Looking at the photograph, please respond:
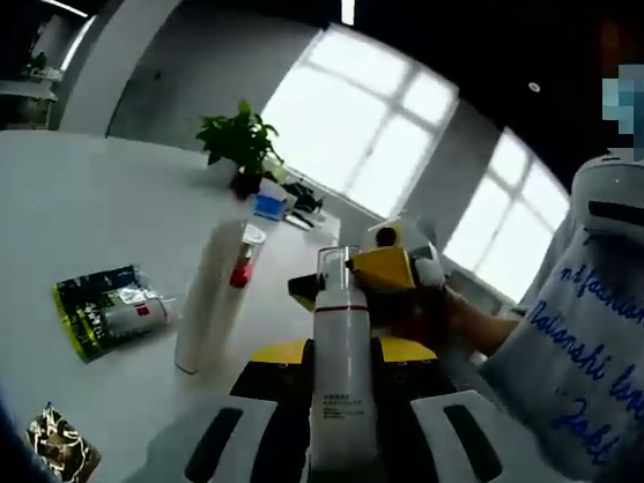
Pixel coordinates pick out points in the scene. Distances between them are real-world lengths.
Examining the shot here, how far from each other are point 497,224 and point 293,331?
278.6 cm

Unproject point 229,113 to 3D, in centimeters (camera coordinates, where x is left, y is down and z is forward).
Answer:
(96.5, -129.3, 213.3)

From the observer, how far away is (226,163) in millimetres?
900

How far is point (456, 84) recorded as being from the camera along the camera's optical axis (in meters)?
2.001

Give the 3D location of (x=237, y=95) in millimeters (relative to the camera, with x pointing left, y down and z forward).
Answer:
(889, -1487, 2082)

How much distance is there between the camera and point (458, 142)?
2.133 meters

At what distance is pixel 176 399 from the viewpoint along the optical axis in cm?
17.1

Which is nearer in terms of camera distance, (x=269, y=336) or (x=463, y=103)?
(x=269, y=336)

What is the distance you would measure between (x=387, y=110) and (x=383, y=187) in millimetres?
818

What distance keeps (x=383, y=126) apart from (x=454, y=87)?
103.3cm

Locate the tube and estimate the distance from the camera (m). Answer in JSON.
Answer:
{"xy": [205, 312], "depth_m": 0.162}

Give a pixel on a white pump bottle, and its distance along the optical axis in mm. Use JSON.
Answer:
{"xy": [342, 378], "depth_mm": 94}

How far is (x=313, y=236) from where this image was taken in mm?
1024

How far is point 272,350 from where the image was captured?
0.098 meters

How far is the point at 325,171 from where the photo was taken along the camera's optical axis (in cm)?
234.4

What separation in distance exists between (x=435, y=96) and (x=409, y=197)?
3.856 ft

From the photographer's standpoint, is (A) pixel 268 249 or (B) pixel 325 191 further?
(B) pixel 325 191

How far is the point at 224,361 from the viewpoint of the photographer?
25.6cm

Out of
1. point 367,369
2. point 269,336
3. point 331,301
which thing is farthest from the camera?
point 269,336
